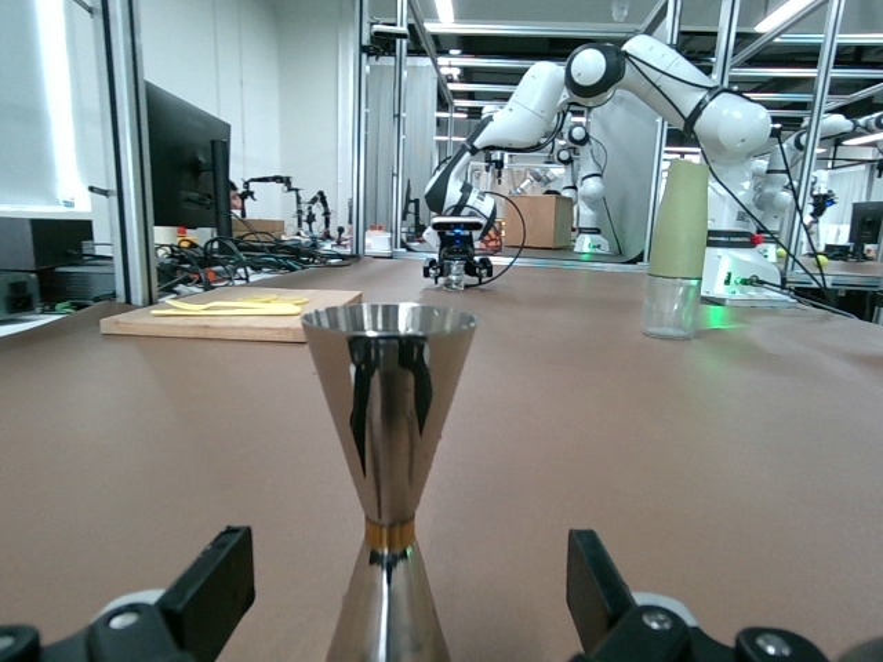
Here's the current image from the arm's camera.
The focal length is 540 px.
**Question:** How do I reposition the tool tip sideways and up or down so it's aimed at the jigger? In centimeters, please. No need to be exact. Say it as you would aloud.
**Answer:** Left zero centimetres, up six centimetres

